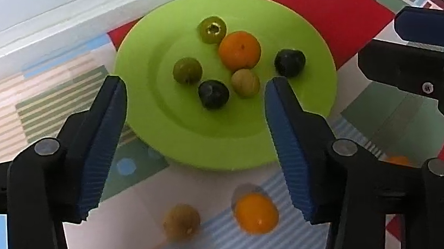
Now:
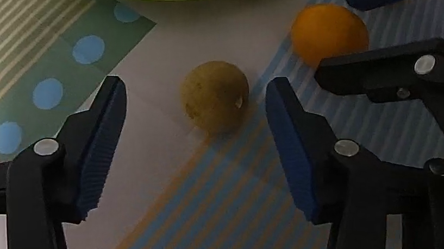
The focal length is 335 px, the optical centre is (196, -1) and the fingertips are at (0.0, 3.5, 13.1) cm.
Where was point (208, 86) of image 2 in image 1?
[175, 218]
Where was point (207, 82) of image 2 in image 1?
[176, 217]
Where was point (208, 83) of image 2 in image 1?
[176, 218]
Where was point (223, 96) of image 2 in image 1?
[180, 226]
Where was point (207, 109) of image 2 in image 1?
[171, 228]
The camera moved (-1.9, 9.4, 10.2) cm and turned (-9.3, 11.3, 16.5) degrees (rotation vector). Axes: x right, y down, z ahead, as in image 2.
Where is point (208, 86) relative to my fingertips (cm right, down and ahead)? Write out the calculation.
Match in image 1: (175, 218)
Lens distortion: too large to triangulate
Depth ≈ 12.1 cm
Right of the camera = (x - centre x) × depth / focal length = (208 - 196) × 12.1 / 335 = 0.4 cm
Down from the camera = (y - centre y) × depth / focal length = (86 - (-1)) × 12.1 / 335 = 3.1 cm
Offset = (right, down, depth) - fingertips = (0.4, 3.1, 12.1) - (0.0, 3.5, 13.1) = (0.4, -0.4, -1.0) cm
Between the fingers? yes
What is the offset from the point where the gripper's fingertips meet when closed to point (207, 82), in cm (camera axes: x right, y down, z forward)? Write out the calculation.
Match in image 1: (176, 217)
Lens distortion: too large to triangulate
Depth ≈ 12.2 cm
Right of the camera = (x - centre x) × depth / focal length = (207 - 196) × 12.2 / 335 = 0.4 cm
Down from the camera = (y - centre y) × depth / focal length = (82 - (-1)) × 12.2 / 335 = 3.0 cm
Offset = (right, down, depth) - fingertips = (0.4, 3.0, 12.2) - (0.0, 3.5, 13.1) = (0.4, -0.5, -0.9) cm
Between the fingers? yes
